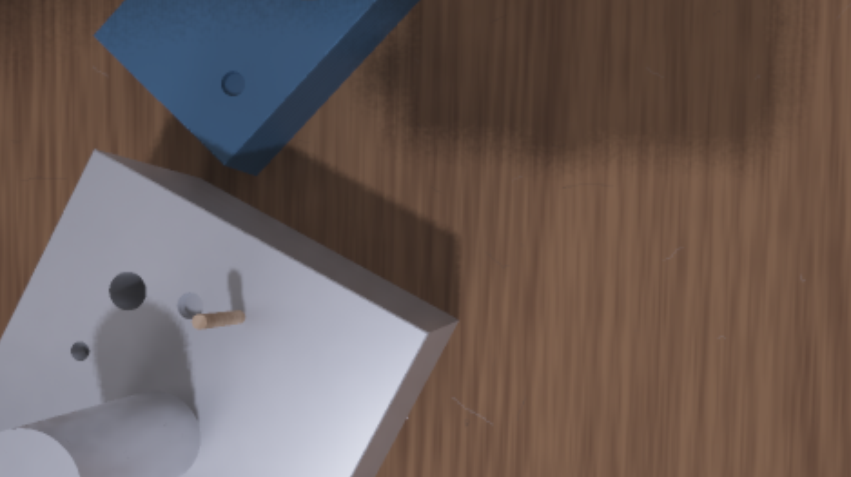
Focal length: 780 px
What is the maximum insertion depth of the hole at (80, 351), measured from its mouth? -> Roughly 0.7 cm
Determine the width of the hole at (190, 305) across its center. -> Roughly 0.8 cm
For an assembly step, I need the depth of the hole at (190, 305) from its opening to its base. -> Roughly 0.5 cm
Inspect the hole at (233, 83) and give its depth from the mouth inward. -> Roughly 0.3 cm
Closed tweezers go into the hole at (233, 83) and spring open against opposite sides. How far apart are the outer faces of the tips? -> Roughly 0.9 cm
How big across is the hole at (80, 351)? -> Roughly 0.6 cm
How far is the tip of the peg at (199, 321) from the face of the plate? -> Roughly 2.7 cm
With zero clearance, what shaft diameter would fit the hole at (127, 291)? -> Roughly 1.2 cm
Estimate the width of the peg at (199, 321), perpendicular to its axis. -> Roughly 0.4 cm
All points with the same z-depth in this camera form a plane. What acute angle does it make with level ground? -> Roughly 10 degrees
